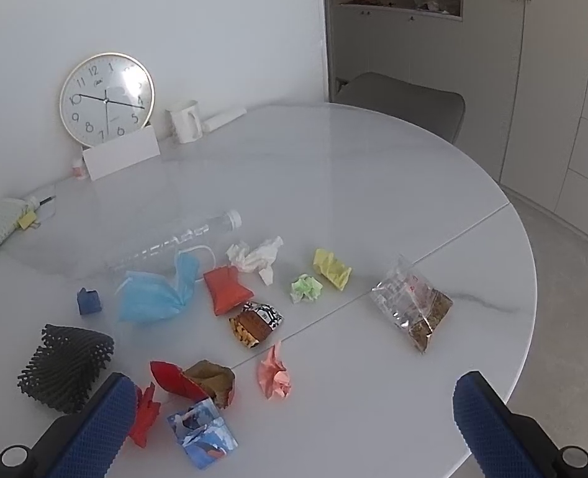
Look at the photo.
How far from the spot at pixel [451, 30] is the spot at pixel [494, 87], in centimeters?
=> about 42.1 centimeters
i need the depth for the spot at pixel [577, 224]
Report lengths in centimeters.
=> about 166.0 centimeters
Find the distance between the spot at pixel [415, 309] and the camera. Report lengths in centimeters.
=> about 41.8 centimeters
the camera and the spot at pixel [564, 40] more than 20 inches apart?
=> yep
